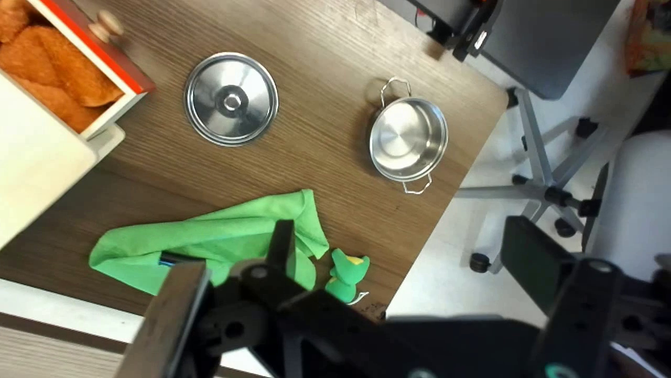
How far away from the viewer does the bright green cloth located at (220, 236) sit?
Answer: 43.3 cm
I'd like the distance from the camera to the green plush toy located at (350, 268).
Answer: 51.6 cm
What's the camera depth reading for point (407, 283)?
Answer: 156.1 cm
